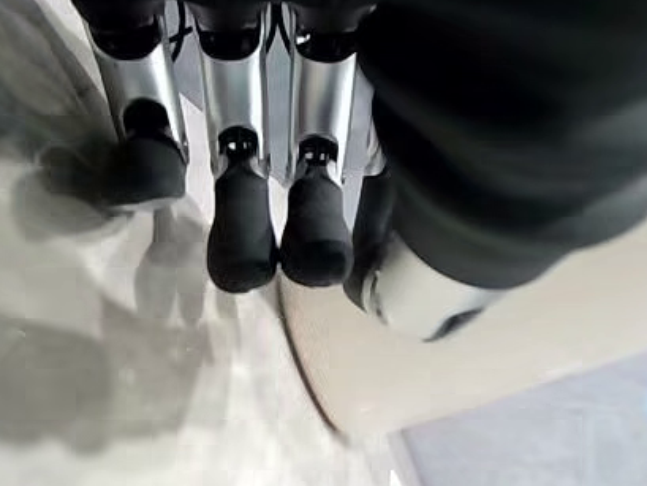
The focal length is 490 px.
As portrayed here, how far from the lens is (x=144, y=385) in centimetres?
9.5

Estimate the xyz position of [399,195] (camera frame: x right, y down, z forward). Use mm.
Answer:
(12, -8, 80)

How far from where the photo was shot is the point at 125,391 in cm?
8.9

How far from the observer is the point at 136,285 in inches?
4.10

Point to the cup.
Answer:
(532, 342)

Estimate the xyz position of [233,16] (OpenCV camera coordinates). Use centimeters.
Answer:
(-2.1, -5.2, 11.0)

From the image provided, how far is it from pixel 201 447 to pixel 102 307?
0.037m

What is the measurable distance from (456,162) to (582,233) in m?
0.019

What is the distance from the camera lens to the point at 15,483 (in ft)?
0.197

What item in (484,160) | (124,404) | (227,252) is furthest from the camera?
(227,252)

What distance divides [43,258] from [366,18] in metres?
0.064

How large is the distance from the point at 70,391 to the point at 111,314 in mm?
19

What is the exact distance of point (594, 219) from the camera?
0.067 meters

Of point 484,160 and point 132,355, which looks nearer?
point 484,160

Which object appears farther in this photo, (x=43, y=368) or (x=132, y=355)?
(x=132, y=355)

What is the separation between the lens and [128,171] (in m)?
0.110

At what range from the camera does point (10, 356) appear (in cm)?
6.7

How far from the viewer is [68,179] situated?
0.324 ft
